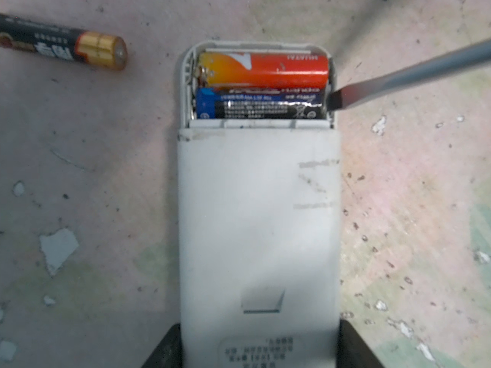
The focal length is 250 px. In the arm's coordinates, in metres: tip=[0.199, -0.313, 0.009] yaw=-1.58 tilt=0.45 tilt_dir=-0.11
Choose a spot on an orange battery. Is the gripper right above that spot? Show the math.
Orange battery: at (251, 74)
Where the gripper would land: (256, 333)
Gap right in the picture ≈ -0.001 m
Gap up in the picture ≈ 0.082 m
Picture right, in the arm's axes = (cos(yaw), sin(yaw)) = (cos(-1.58), sin(-1.58)) = (-0.009, -1.000)
Picture up, in the arm's axes = (-sin(yaw), cos(yaw)) = (1.000, -0.009)
Move = gap right × picture right + gap up × picture up = -0.001 × (-0.009, -1.000) + 0.082 × (1.000, -0.009) = (0.082, 0.000) m
Target = tip + move = (0.199, -0.313) + (0.082, 0.000) = (0.281, -0.313) m
Distance to move = √(0.082² + 0.000²) = 0.082 m
Lined up (within 0.02 m)? 0.082 ≥ 0.02, so no
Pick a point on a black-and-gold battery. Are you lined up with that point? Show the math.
Black-and-gold battery: at (56, 41)
Where the gripper would land: (256, 333)
Gap right in the picture ≈ -0.066 m
Gap up in the picture ≈ 0.096 m
Picture right, in the arm's axes = (cos(yaw), sin(yaw)) = (cos(-1.58), sin(-1.58)) = (-0.009, -1.000)
Picture up, in the arm's axes = (-sin(yaw), cos(yaw)) = (1.000, -0.009)
Move = gap right × picture right + gap up × picture up = -0.066 × (-0.009, -1.000) + 0.096 × (1.000, -0.009) = (0.097, 0.065) m
Target = tip + move = (0.199, -0.313) + (0.097, 0.065) = (0.296, -0.248) m
Distance to move = √(0.097² + 0.065²) = 0.117 m
Lined up (within 0.02 m)? 0.117 ≥ 0.02, so no
